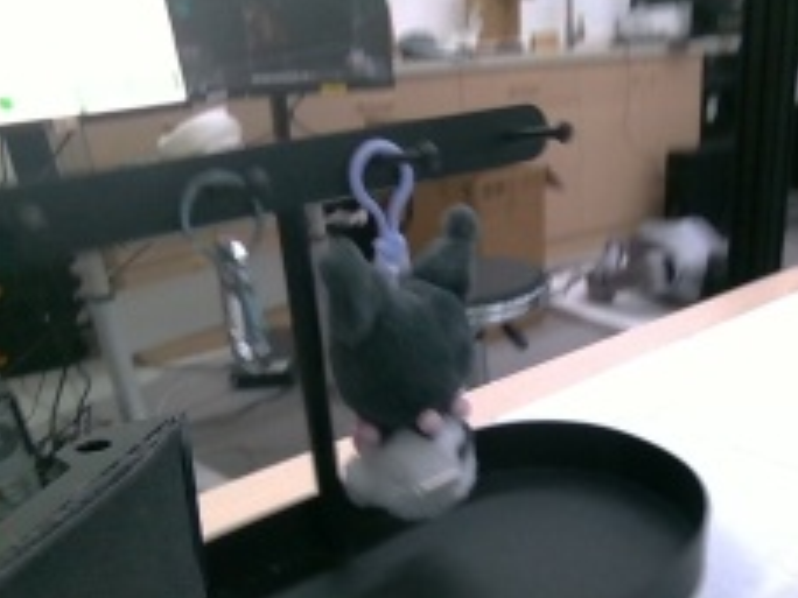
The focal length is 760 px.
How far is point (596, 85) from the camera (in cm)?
316.0
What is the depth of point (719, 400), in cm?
50.6
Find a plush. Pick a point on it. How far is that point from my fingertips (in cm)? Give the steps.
Where the fingertips would meet: pixel (551, 455), depth ≈ 11.4 cm
Plush: pixel (400, 340), depth ≈ 29.9 cm
Forward = object depth - fingertip depth = 29.9 - 11.4 = 18.5 cm
Right of the fingertips ≈ -4.3 cm
Down from the fingertips ≈ -3.3 cm
Distance = sqrt(forward^2 + right^2 + down^2) = sqrt(18.5^2 + (-4.3)^2 + (-3.3)^2) = 19.3 cm
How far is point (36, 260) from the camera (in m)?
0.234
